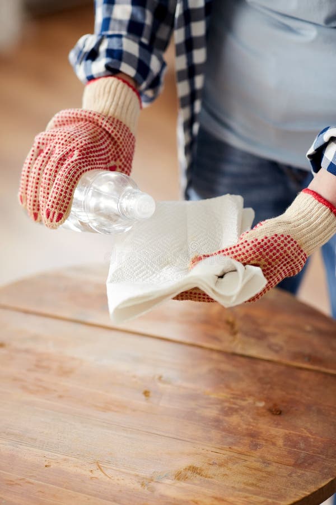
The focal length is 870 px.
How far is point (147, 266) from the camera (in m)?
1.08
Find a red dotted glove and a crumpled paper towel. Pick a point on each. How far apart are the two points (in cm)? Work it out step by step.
Red dotted glove: pixel (79, 148), depth ≈ 108.6 cm
Crumpled paper towel: pixel (173, 252), depth ≈ 110.8 cm
Difference in the image plane ≈ 17.4 cm
Depth difference = 110.8 - 108.6 = 2.2 cm
Distance = √(difference in the image plane² + depth difference²) = √(17.4² + 2.2²) = 17.5 cm
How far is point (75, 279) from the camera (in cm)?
138.4
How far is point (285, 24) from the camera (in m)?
1.20
